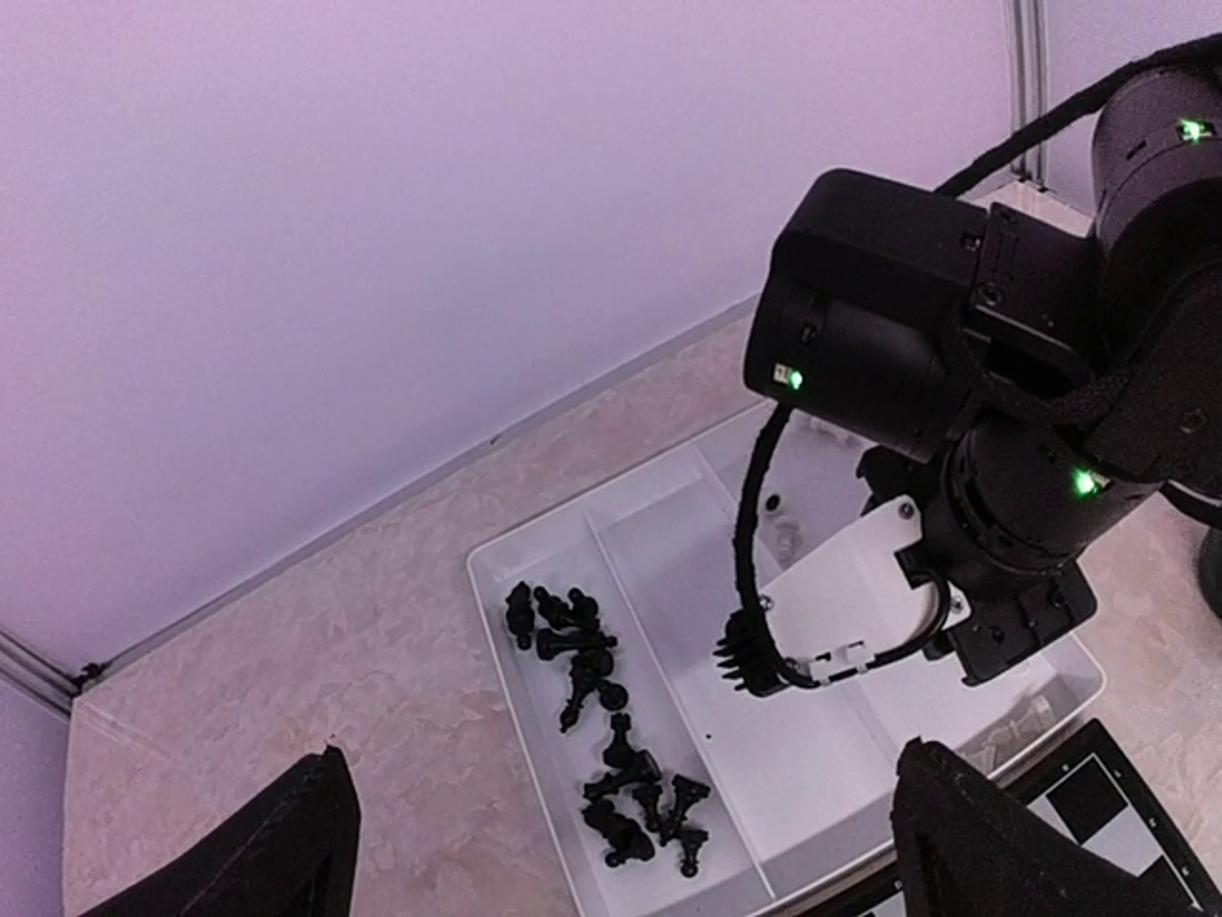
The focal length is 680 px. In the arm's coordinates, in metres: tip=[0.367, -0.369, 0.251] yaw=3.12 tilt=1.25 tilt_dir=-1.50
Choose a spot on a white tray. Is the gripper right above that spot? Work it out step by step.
White tray: pixel (795, 763)
Going straight down, the gripper lands at: (760, 916)
Gap right in the image ≈ 0.025 m
Gap up in the image ≈ 0.076 m
Image right, in the arm's axes = (cos(yaw), sin(yaw)) = (cos(3.12), sin(3.12)) = (-1.000, 0.022)
Image up, in the arm's axes = (-sin(yaw), cos(yaw)) = (-0.022, -1.000)
Move = gap right * image right + gap up * image up = 0.025 * (-1.000, 0.022) + 0.076 * (-0.022, -1.000) = (-0.027, -0.075) m
Goal = tip + move = (0.367, -0.369) + (-0.027, -0.075) = (0.340, -0.444) m
Distance to move = sqrt((-0.027)^2 + (-0.075)^2) = 0.080 m
Lined up (within 0.02 m)? 0.080 >= 0.02, so no
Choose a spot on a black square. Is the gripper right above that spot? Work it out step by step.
Black square: pixel (1089, 801)
Going straight down, the gripper lands at: (760, 916)
Gap right in the image ≈ 0.162 m
Gap up in the image ≈ 0.015 m
Image right, in the arm's axes = (cos(yaw), sin(yaw)) = (cos(3.12), sin(3.12)) = (-1.000, 0.022)
Image up, in the arm's axes = (-sin(yaw), cos(yaw)) = (-0.022, -1.000)
Move = gap right * image right + gap up * image up = 0.162 * (-1.000, 0.022) + 0.015 * (-0.022, -1.000) = (-0.162, -0.011) m
Goal = tip + move = (0.367, -0.369) + (-0.162, -0.011) = (0.205, -0.380) m
Distance to move = sqrt((-0.162)^2 + (-0.011)^2) = 0.162 m
Lined up (within 0.02 m)? 0.162 >= 0.02, so no
